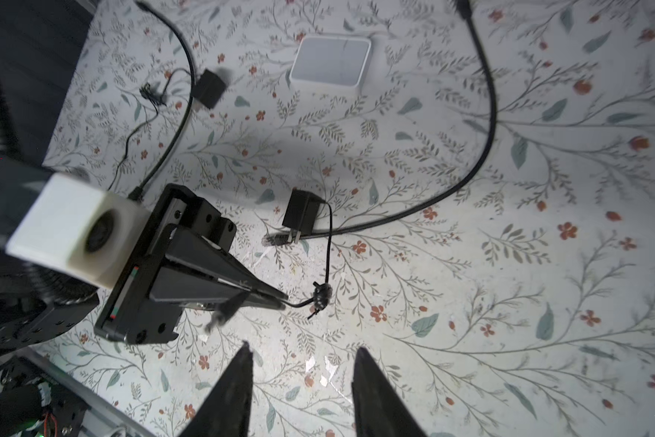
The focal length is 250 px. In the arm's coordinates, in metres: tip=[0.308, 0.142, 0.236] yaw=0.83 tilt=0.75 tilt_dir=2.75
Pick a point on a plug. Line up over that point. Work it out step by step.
Plug: pixel (304, 202)
Where the gripper would land: (356, 305)
Error right in the image ≈ -0.055 m
Error up in the image ≈ 0.118 m
Image right, in the arm's axes = (cos(yaw), sin(yaw)) = (cos(0.83), sin(0.83)) = (0.675, 0.738)
Image up, in the arm's axes = (-sin(yaw), cos(yaw)) = (-0.738, 0.675)
Move = error right · image right + error up · image up = -0.055 · (0.675, 0.738) + 0.118 · (-0.738, 0.675) = (-0.124, 0.039) m
Goal = tip + move = (0.308, 0.142) + (-0.124, 0.039) = (0.184, 0.181) m
Length of the move = √((-0.124)² + 0.039²) = 0.130 m
Lined up before the move (within 0.02 m)? 0.130 ≥ 0.02, so no
